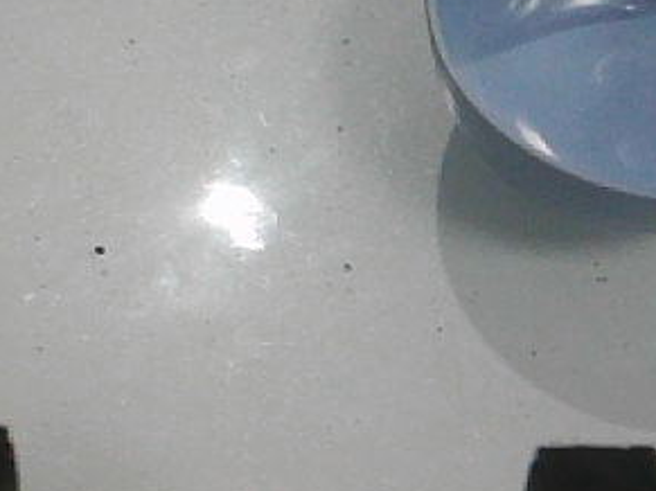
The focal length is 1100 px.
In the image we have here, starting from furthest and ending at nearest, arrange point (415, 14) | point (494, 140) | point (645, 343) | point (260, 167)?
1. point (415, 14)
2. point (260, 167)
3. point (645, 343)
4. point (494, 140)

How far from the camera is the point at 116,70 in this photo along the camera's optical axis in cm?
38.1

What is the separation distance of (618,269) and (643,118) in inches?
2.20

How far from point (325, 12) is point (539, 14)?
74mm

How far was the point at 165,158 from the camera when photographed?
364mm

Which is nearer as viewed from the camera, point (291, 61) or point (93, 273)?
point (93, 273)

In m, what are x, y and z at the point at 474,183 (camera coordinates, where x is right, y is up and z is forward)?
(0.047, 0.020, 0.361)

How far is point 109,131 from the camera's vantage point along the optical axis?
36.9cm

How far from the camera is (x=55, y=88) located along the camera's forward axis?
0.378 meters

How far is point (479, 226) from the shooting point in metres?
0.353

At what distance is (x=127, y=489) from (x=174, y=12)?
0.572 feet

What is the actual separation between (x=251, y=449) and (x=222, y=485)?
0.013 metres

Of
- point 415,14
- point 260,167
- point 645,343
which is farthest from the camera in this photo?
point 415,14

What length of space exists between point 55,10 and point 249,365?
0.513ft

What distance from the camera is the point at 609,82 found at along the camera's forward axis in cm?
37.6

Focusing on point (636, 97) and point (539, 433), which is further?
point (636, 97)

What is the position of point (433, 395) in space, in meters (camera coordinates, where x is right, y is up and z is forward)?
(0.031, -0.044, 0.325)

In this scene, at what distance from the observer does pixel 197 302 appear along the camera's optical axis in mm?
338

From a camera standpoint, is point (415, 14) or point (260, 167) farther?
point (415, 14)

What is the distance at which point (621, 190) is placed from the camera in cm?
29.2

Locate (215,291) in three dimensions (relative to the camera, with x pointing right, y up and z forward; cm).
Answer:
(-3.5, -1.4, 34.0)

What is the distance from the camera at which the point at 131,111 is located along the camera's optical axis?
0.373 meters

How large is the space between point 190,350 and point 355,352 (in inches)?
1.95
